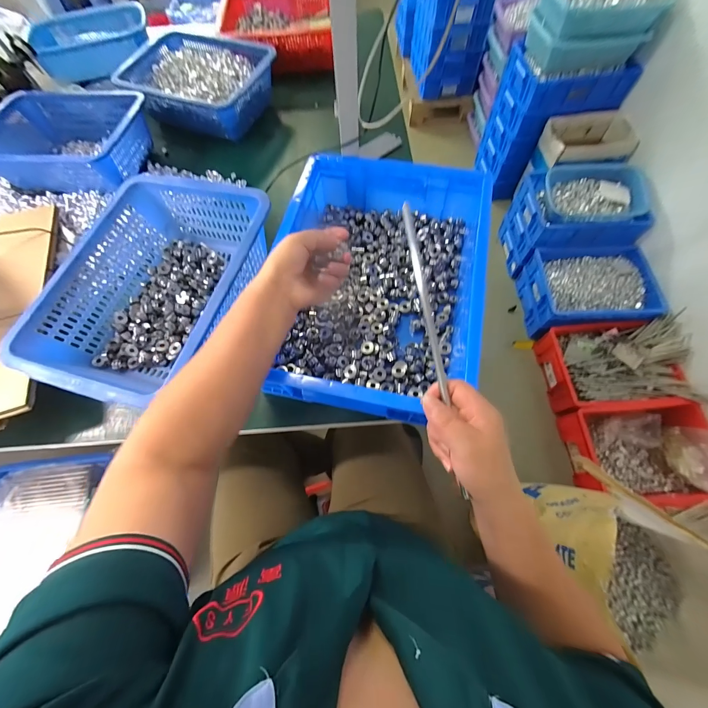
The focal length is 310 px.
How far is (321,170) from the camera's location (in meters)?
0.539

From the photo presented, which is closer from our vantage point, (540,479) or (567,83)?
(540,479)

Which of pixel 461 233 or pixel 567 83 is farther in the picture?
pixel 567 83

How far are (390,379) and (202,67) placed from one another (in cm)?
84.3

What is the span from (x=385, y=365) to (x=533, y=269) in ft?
3.873

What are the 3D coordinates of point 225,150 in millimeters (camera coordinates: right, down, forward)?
(-322, -510, 771)

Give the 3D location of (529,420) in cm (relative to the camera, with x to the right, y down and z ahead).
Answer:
(70.2, 26.6, 122.9)

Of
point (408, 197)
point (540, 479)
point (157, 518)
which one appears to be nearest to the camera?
point (157, 518)

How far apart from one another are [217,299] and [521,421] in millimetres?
1254

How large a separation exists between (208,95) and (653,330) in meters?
1.670

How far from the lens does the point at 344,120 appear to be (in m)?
0.478

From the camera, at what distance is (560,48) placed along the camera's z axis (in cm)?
115.6

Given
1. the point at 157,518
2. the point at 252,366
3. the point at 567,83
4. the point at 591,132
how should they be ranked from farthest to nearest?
the point at 591,132 → the point at 567,83 → the point at 252,366 → the point at 157,518

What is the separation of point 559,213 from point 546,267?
0.211m

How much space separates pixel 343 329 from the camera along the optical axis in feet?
1.644

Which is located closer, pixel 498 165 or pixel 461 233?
pixel 461 233

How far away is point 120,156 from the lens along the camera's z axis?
0.612 meters

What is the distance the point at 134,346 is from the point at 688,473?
1629 millimetres

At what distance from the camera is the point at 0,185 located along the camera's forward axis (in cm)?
66.2

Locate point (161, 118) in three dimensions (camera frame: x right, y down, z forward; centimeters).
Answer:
(-47.4, -58.1, 75.9)

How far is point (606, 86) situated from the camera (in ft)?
4.230

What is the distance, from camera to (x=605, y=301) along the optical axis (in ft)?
4.050

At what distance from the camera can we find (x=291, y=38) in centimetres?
75.2
